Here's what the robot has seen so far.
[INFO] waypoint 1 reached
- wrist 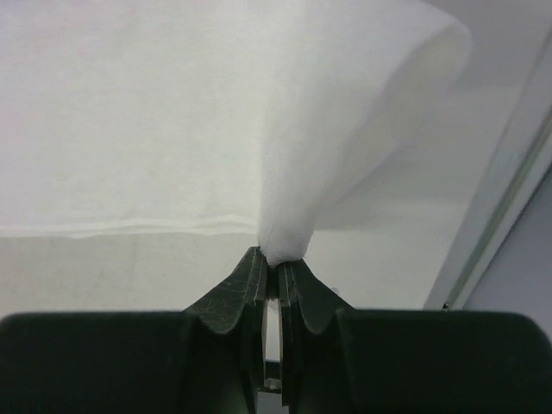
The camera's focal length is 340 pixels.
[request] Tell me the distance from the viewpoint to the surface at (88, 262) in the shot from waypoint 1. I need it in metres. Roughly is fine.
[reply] 0.35m.
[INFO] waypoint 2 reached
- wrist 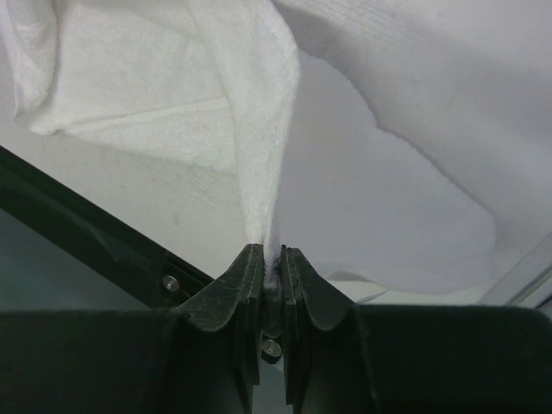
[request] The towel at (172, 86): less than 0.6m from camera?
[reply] Yes.
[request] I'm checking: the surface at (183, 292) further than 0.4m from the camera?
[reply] Yes.
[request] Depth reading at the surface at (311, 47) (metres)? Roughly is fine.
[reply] 0.28m.
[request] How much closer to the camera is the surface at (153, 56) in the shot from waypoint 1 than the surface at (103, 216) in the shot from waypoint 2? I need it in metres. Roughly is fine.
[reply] 0.28m.
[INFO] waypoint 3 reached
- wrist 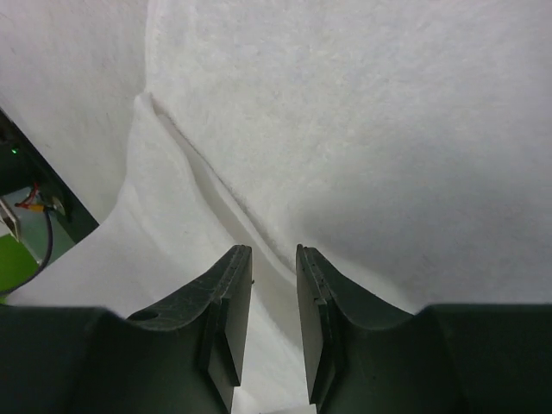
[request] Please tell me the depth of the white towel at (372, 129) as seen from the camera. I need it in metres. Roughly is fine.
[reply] 0.13m.
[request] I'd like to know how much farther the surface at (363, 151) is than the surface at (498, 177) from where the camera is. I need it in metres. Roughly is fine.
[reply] 0.03m.
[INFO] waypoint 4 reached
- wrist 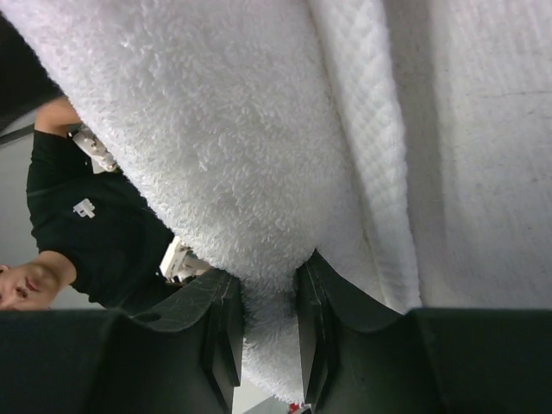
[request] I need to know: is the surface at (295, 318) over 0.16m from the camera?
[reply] No.
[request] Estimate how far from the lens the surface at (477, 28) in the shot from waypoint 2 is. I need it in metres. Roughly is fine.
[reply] 0.24m.
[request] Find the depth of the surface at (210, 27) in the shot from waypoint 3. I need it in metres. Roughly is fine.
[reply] 0.16m.
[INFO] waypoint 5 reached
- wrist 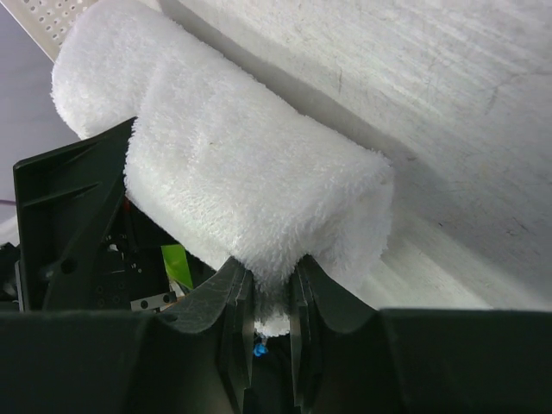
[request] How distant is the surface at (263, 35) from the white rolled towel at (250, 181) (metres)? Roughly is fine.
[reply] 0.06m.
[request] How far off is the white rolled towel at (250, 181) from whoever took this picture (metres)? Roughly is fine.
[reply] 0.13m.
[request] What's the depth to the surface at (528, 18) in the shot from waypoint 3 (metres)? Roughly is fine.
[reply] 0.09m.
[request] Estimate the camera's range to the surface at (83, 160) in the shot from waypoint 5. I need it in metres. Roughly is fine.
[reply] 0.18m.
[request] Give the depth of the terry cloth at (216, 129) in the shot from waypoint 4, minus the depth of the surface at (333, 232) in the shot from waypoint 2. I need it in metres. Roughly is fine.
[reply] -0.25m.
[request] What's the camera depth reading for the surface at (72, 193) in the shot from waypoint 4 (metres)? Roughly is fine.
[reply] 1.00m.
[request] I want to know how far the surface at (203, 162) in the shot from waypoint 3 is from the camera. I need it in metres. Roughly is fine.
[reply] 0.20m.
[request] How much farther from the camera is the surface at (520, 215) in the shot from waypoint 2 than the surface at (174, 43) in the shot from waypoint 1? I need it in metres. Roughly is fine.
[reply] 0.08m.
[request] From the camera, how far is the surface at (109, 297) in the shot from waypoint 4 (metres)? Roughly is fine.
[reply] 1.01m.
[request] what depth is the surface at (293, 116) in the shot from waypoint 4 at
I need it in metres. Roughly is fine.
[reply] 0.10m.
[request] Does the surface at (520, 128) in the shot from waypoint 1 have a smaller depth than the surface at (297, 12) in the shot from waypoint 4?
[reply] No.
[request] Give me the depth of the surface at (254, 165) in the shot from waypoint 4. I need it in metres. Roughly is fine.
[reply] 0.10m.
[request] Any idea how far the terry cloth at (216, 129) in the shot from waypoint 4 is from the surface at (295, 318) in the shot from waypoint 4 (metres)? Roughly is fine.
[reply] 0.08m.
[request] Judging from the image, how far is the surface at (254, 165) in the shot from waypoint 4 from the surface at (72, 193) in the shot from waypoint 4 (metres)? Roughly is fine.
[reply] 1.08m.
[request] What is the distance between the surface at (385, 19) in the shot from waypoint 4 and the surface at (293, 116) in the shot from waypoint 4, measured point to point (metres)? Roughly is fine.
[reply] 0.04m.
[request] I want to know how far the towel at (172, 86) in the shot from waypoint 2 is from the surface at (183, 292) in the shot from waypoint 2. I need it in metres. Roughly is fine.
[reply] 0.27m.
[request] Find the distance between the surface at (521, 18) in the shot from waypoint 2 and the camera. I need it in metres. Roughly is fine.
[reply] 0.23m.
